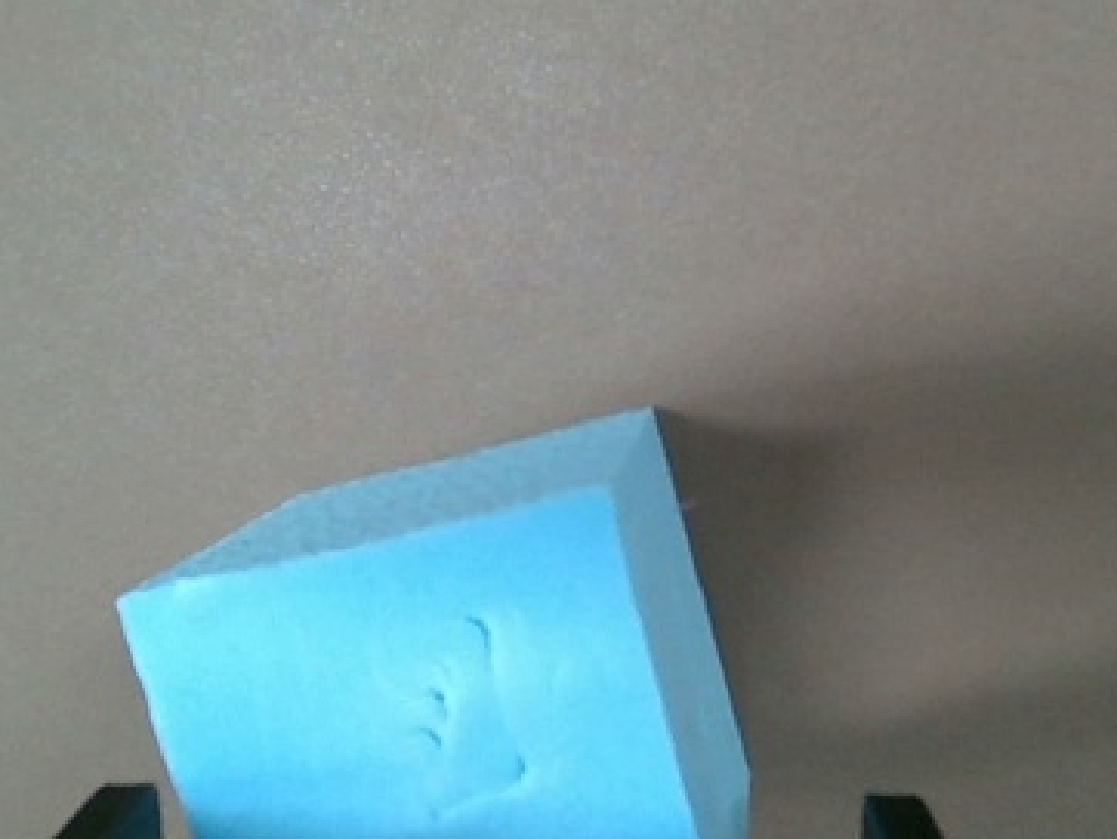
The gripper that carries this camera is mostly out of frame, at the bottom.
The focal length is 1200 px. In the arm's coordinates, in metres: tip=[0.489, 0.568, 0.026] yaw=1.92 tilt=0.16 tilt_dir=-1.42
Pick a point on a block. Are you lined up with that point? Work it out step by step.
Block: at (455, 741)
Going straight down, the gripper lands at: (521, 818)
Offset right in the picture ~ 0.002 m
Offset up in the picture ~ 0.027 m
Picture right, in the arm's axes = (cos(yaw), sin(yaw)) = (cos(1.92), sin(1.92)) = (-0.342, 0.940)
Picture up, in the arm's axes = (-sin(yaw), cos(yaw)) = (-0.940, -0.342)
Move = offset right * picture right + offset up * picture up = 0.002 * (-0.342, 0.940) + 0.027 * (-0.940, -0.342) = (-0.026, -0.007) m
New position = tip + move = (0.489, 0.568) + (-0.026, -0.007) = (0.463, 0.561) m
Length of the move = sqrt((-0.026)**2 + (-0.007)**2) = 0.027 m
Lined up (within 0.02 m)? 0.027 >= 0.02, so no
